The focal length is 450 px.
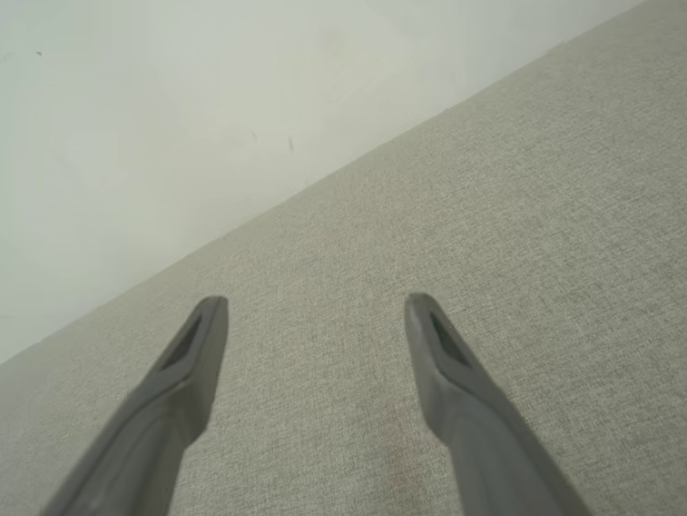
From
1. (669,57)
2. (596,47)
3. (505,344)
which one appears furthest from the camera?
(596,47)

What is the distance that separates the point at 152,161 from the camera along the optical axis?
55.4 centimetres

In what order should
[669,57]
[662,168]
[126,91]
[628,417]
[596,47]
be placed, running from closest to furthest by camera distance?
1. [628,417]
2. [662,168]
3. [669,57]
4. [596,47]
5. [126,91]

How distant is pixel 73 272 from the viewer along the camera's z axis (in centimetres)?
64.0

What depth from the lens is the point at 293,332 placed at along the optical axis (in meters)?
0.249

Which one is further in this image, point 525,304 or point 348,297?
point 348,297

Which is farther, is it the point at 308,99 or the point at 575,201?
the point at 308,99

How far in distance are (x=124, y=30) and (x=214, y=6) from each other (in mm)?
103

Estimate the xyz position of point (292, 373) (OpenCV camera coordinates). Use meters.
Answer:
(-0.026, 0.059, 0.227)

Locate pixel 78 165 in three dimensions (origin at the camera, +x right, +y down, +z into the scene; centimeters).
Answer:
(-33.6, -11.7, 55.4)

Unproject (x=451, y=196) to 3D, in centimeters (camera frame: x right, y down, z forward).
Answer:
(6.4, -3.6, 26.8)

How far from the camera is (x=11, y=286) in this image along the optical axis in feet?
2.136

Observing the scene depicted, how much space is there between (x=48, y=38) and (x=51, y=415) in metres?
0.403

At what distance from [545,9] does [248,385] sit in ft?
1.611

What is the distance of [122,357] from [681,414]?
1.104ft

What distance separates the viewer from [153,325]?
1.137 ft

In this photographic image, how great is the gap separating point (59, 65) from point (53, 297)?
351 mm

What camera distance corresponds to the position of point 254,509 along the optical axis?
18.6 cm

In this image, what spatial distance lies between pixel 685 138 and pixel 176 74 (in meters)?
0.479

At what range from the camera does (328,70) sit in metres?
0.504

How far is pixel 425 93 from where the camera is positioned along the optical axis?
52.3 cm

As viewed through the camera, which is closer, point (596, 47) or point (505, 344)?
point (505, 344)

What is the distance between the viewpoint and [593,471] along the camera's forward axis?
0.140m
